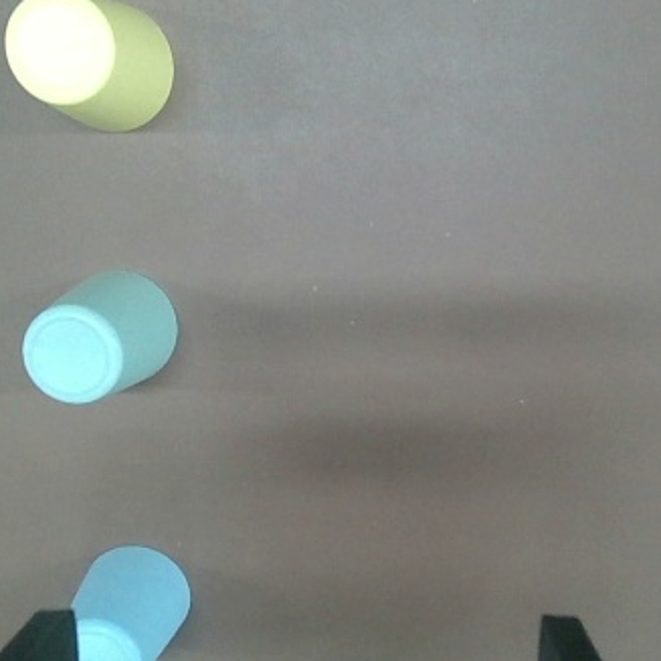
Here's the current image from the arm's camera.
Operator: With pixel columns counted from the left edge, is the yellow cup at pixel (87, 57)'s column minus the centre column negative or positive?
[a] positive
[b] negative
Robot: [b] negative
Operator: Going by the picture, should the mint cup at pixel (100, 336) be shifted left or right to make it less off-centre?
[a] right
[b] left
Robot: [a] right
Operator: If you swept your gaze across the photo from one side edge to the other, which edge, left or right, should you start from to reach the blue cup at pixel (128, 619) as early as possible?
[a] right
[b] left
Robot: [b] left
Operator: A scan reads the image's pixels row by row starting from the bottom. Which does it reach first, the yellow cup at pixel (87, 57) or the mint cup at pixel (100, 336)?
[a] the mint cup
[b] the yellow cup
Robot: [a] the mint cup
